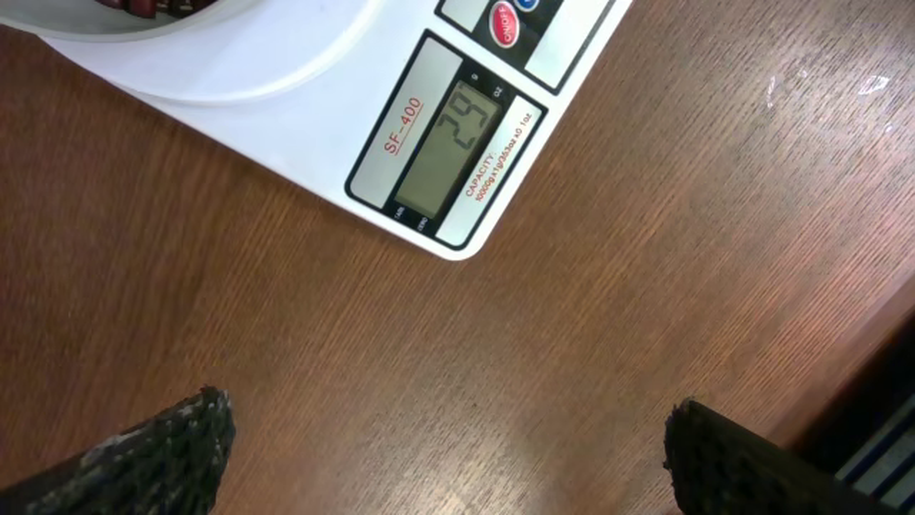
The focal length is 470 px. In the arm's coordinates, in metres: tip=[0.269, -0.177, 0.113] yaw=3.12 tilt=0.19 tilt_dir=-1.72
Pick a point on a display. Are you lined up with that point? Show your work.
Display: pixel (468, 115)
Spot straight below the gripper: (449, 260)
Gap right in the picture ≈ 0.007 m
Gap up in the picture ≈ 0.063 m
Picture right, in the arm's axes = (cos(yaw), sin(yaw)) = (cos(3.12), sin(3.12)) = (-1.000, 0.022)
Picture up, in the arm's axes = (-sin(yaw), cos(yaw)) = (-0.022, -1.000)
Move = gap right × picture right + gap up × picture up = 0.007 × (-1.000, 0.022) + 0.063 × (-0.022, -1.000) = (-0.008, -0.063) m
Goal = tip + move = (0.269, -0.177) + (-0.008, -0.063) = (0.261, -0.240) m
Distance to move = √((-0.008)² + (-0.063)²) = 0.064 m
Lined up (within 0.02 m)? 0.064 ≥ 0.02, so no
